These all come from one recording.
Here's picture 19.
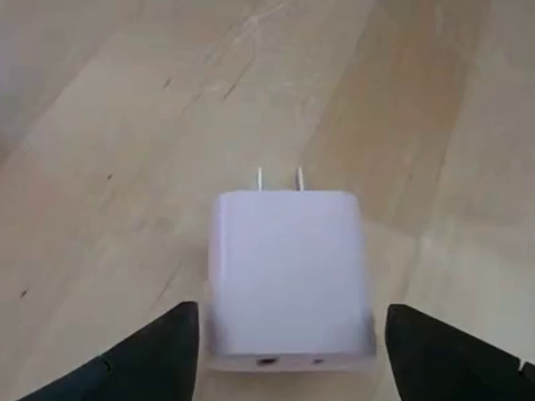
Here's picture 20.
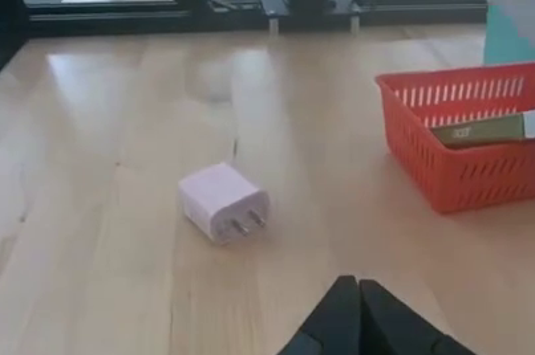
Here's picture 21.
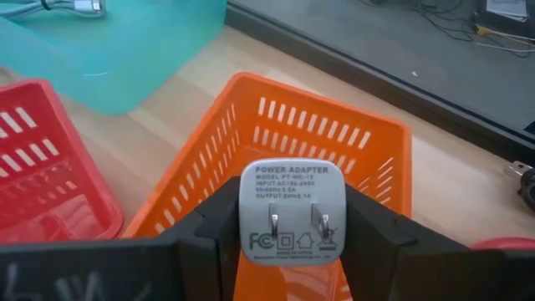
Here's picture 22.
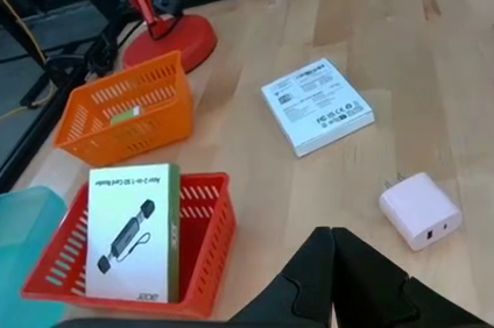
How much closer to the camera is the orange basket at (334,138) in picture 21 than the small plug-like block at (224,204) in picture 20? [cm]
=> 6.1
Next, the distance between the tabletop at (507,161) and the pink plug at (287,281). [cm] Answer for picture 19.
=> 10.8
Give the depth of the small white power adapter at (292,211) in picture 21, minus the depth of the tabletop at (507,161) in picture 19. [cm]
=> -8.0
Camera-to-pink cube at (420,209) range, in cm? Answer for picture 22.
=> 27.5
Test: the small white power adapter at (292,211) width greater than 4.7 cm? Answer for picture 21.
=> no
